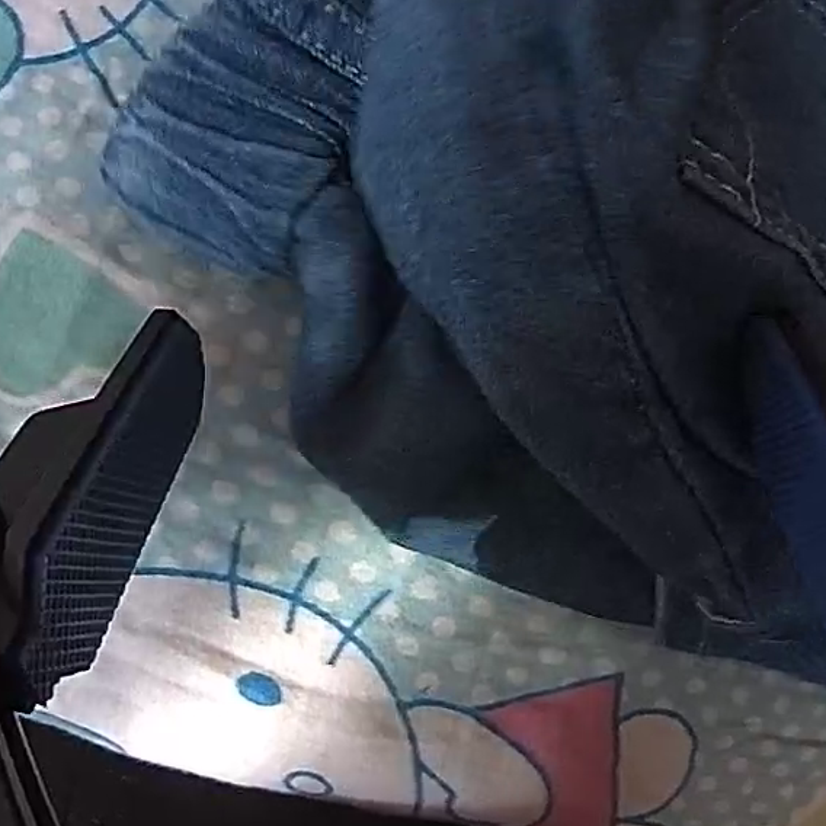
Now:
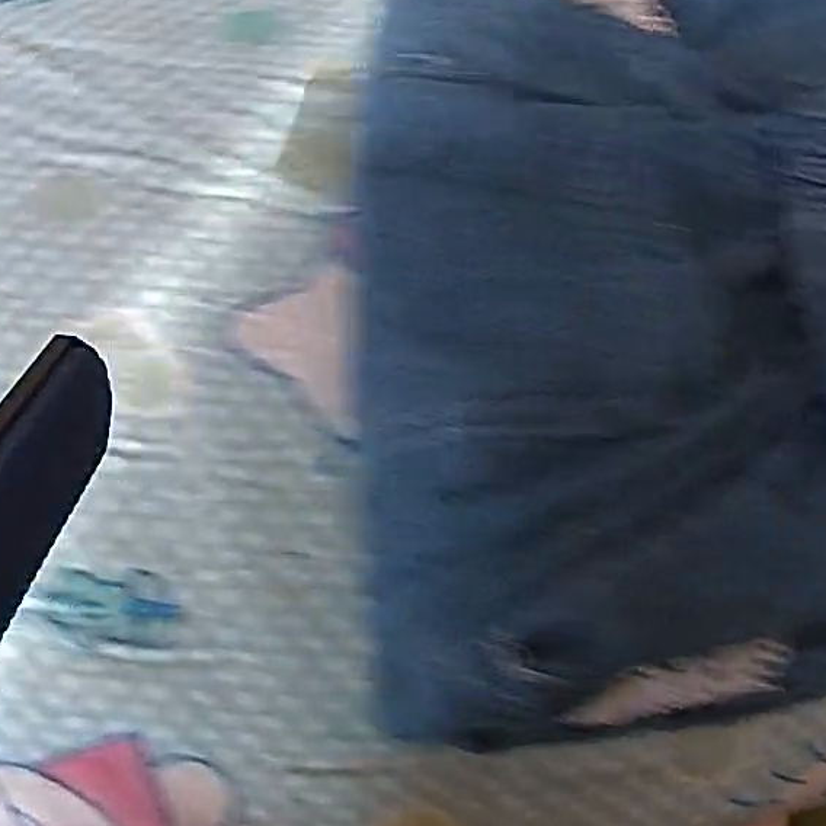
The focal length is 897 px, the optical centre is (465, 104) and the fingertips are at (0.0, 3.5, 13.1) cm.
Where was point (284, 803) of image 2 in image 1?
[741, 775]
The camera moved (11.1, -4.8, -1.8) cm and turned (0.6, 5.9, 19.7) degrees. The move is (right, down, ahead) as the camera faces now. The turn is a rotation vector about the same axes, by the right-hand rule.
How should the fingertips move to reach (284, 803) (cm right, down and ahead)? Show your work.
In image 1: (741, 775)
Lens distortion: too large to triangulate
Estimated depth ~ 14.3 cm
Right of the camera ~ -3.8 cm
Down from the camera ~ 14.7 cm
Offset = (right, down, depth) - fingertips = (-3.8, 14.7, 14.3) - (0.0, 3.5, 13.1) = (-3.8, 11.2, 1.2) cm
Would the fingertips close on that exact spot? no
